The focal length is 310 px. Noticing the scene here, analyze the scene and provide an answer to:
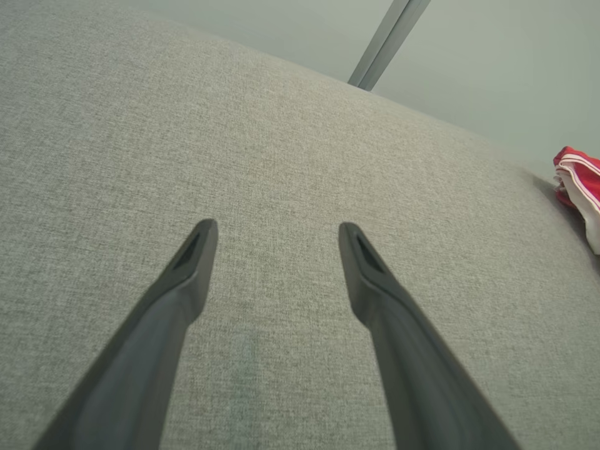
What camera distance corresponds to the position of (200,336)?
136mm

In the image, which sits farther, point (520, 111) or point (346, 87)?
point (520, 111)

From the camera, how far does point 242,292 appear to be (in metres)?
0.15

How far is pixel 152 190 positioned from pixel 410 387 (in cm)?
15.3

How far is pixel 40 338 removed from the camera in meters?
0.11

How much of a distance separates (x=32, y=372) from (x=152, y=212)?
0.278 feet

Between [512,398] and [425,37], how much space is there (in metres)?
0.68

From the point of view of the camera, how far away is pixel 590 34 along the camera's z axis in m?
0.66

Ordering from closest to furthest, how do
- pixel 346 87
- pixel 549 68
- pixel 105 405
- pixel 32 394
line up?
1. pixel 105 405
2. pixel 32 394
3. pixel 346 87
4. pixel 549 68

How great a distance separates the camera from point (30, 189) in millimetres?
136

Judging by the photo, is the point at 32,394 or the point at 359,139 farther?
the point at 359,139

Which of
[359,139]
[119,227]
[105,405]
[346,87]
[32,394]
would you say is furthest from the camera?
[346,87]

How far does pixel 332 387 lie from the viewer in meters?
0.15

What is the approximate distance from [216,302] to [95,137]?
4.80 inches

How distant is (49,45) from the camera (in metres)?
0.20

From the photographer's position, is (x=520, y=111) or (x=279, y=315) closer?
(x=279, y=315)

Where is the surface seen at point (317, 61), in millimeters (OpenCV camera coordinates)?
(38, -342, 641)

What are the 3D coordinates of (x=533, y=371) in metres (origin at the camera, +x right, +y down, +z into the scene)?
(0.153, 0.096, 0.213)

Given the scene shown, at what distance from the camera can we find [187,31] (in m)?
0.28

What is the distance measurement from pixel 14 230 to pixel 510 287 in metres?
0.32

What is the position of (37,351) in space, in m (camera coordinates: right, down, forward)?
(-0.101, 0.049, 0.107)

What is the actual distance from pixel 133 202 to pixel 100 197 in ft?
0.05

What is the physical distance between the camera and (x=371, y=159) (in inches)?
10.83
